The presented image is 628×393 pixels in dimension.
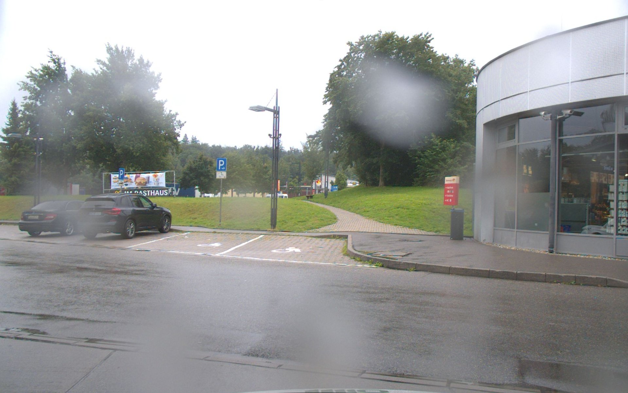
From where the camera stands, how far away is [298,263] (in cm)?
1257

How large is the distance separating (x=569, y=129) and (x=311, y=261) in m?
9.88

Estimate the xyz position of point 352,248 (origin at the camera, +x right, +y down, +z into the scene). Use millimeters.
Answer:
(900, 1409, 14107)

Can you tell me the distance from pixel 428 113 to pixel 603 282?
42999 millimetres

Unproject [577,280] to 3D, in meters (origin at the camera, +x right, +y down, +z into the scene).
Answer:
(4.72, 1.52, 9.64)

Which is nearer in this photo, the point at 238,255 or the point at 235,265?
the point at 235,265

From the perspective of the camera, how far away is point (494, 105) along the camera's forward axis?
16.1 m

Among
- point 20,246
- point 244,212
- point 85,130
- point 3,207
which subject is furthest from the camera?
point 85,130

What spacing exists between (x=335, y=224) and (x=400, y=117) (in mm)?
19523

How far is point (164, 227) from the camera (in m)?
22.7

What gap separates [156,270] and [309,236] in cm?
880

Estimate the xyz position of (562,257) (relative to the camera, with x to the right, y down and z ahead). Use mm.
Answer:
(5565, 1397, 12078)

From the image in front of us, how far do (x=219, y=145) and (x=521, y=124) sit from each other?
1446 cm

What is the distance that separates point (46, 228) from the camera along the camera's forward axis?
21228mm

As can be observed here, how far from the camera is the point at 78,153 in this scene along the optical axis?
5372cm

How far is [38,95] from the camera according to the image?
54039 mm

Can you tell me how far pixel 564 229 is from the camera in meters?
14.0

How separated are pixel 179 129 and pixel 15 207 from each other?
1892 centimetres

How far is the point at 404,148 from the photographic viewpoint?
49.0 meters

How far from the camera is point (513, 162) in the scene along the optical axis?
1690 cm

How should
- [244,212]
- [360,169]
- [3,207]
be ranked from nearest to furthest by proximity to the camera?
[244,212] → [3,207] → [360,169]

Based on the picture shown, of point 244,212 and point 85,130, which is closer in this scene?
point 244,212
